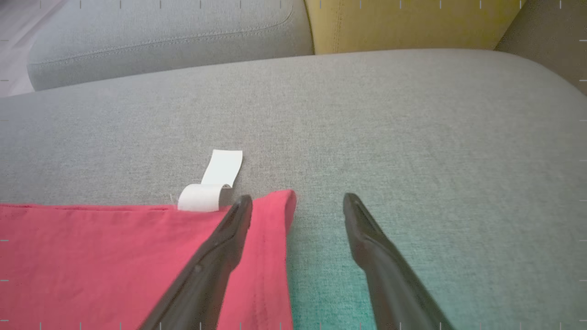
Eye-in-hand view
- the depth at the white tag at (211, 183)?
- Roughly 163 millimetres from the viewpoint.
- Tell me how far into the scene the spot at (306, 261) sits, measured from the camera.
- Its depth is about 135 millimetres.
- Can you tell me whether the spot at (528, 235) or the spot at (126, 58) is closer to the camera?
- The spot at (528, 235) is the nearer one.
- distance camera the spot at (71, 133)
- The camera is 207 millimetres from the spot at (71, 133).
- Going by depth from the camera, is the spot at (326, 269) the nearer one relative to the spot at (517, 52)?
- yes
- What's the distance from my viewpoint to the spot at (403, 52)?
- It's roughly 275 millimetres from the lens.
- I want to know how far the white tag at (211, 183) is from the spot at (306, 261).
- Straight line: 86 millimetres.
